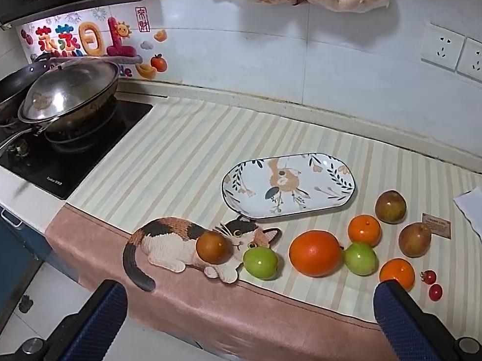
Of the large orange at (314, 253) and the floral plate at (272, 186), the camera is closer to the large orange.
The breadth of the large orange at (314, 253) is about 9 cm.
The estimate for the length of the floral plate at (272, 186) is 28 cm.
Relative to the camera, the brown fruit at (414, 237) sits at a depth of 49 cm.
